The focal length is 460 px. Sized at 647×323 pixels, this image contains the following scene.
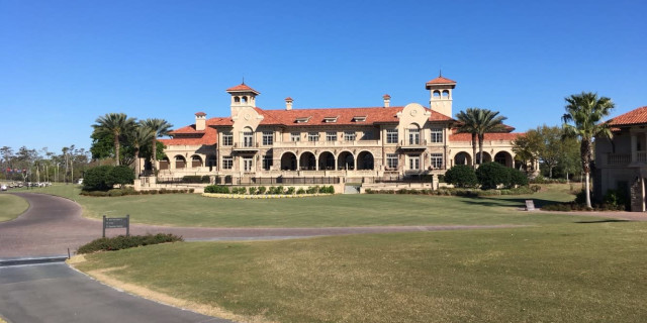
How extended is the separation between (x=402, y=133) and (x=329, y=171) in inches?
474

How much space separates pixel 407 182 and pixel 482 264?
4734 centimetres

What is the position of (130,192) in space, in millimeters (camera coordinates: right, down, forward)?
(-23837, 3816, 56906)

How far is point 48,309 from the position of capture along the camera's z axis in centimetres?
1055

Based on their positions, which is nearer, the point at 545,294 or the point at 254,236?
the point at 545,294

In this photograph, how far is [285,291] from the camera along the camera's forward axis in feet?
34.5

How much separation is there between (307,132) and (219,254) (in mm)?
54709

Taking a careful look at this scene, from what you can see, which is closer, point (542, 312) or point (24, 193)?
point (542, 312)

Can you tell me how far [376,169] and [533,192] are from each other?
21176 mm

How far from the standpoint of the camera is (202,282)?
12.1m

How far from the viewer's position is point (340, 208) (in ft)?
123

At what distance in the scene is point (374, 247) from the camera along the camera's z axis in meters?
15.1

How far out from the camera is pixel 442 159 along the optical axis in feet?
210

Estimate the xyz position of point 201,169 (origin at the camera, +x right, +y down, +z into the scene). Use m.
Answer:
(-18.56, 1.16, 70.06)

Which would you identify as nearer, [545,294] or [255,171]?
[545,294]

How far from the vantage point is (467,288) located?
379 inches

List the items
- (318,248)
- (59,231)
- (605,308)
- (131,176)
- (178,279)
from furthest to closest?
1. (131,176)
2. (59,231)
3. (318,248)
4. (178,279)
5. (605,308)

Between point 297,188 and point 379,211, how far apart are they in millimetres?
18944

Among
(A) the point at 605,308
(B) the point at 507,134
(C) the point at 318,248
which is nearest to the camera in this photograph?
(A) the point at 605,308

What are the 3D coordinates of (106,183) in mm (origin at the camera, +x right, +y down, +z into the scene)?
(-27710, 2777, 58750)

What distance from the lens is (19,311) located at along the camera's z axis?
414 inches

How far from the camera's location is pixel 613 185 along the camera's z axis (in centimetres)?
3431

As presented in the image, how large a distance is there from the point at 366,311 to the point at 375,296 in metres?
0.89
